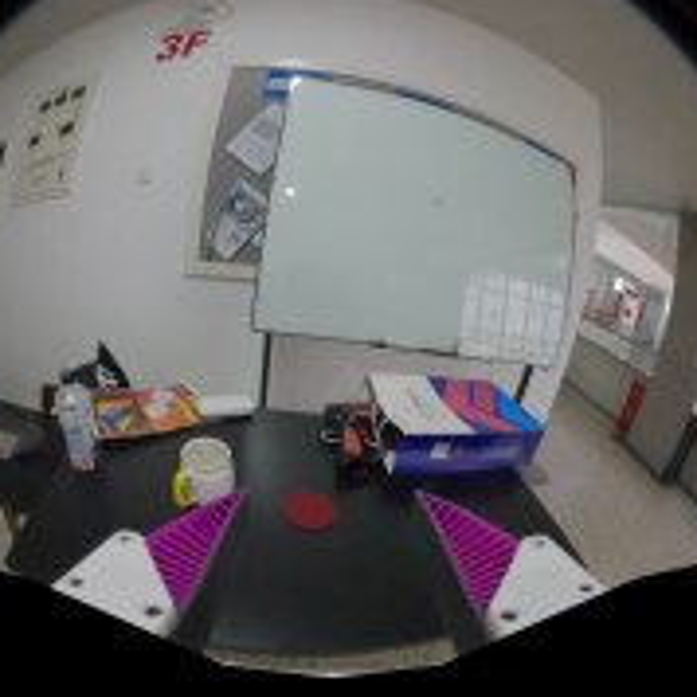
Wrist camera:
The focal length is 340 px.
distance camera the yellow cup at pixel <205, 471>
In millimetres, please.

455

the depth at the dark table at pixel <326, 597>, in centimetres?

36.9

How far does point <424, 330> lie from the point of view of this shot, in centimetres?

113.3

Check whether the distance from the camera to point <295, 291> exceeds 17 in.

Yes

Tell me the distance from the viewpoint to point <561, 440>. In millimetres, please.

2642

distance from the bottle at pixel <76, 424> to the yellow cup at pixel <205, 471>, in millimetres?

249

